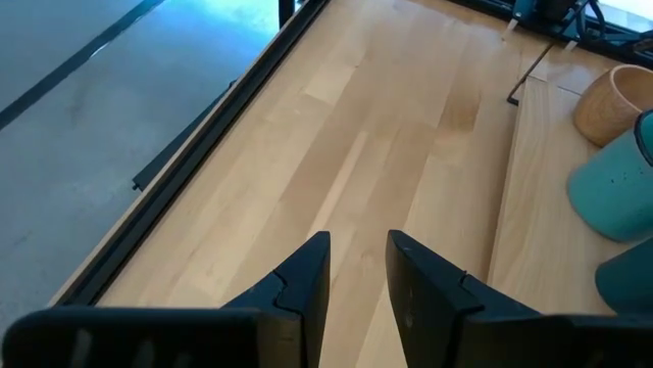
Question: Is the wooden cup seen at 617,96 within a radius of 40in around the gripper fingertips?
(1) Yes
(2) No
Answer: 1

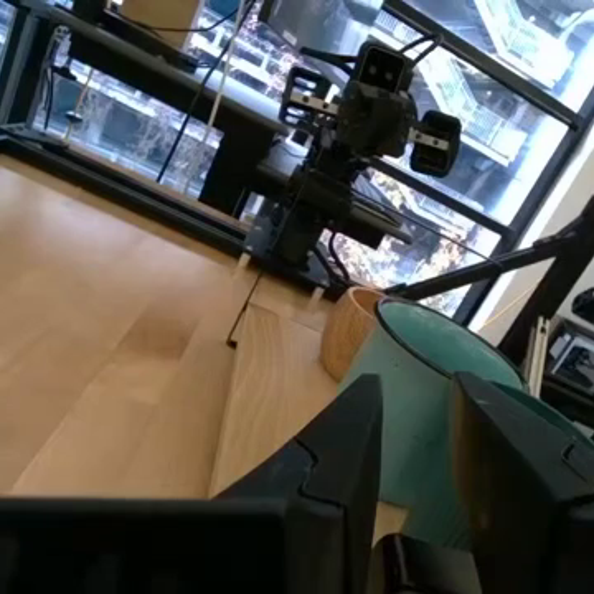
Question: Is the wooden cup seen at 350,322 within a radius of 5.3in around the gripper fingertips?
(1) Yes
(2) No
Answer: 2

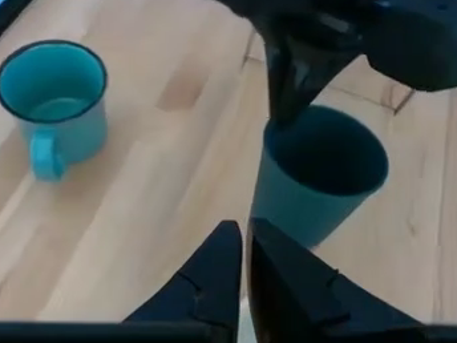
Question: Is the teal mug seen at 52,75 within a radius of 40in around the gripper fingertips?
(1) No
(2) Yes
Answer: 2

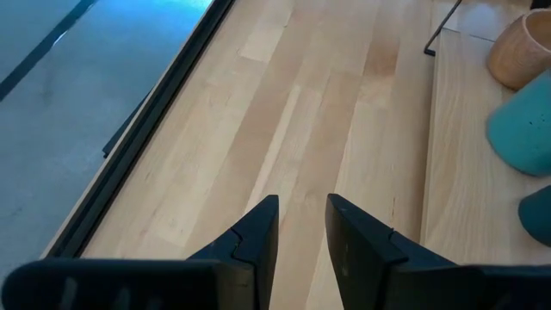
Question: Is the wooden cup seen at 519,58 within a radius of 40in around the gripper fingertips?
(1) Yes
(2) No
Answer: 1

